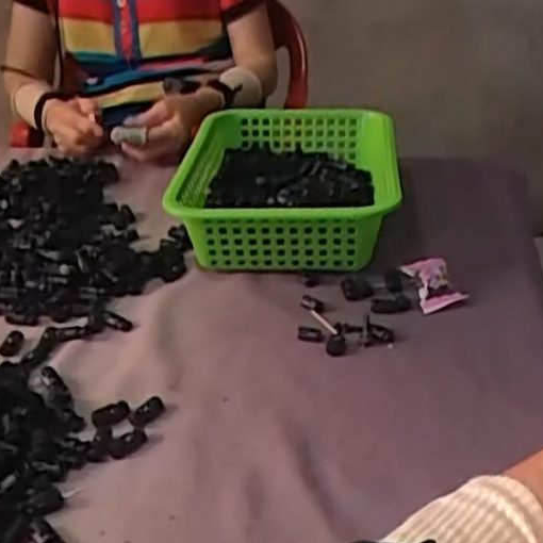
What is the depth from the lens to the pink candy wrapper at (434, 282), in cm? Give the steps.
Opposite edges: (421, 259), (446, 307)
Actual span across the line of sight ~ 5.0 cm
Span in pixels = sqrt((446 - 421)**2 + (307 - 259)**2) = 54 px
Focal length ~ 760 px
Depth = focal length * actual span / span in pixels = 760 * 5.0 / 54 = 70.4 cm
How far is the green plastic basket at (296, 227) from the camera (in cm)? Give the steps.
Opposite edges: (163, 195), (401, 195)
Actual span across the line of sight ~ 25.9 cm
Span in pixels = 401 - 163 = 238 px
Depth = focal length * actual span / span in pixels = 760 * 25.9 / 238 = 82.7 cm
